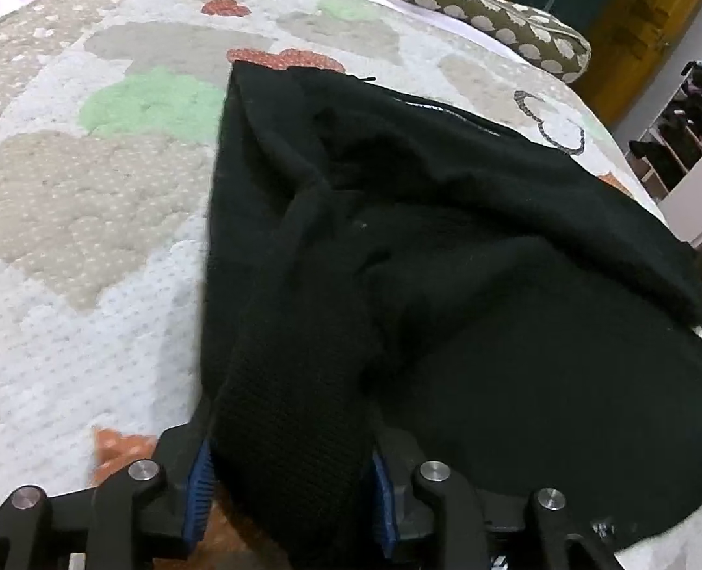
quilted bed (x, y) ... (45,241)
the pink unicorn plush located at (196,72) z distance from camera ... No pink unicorn plush visible.
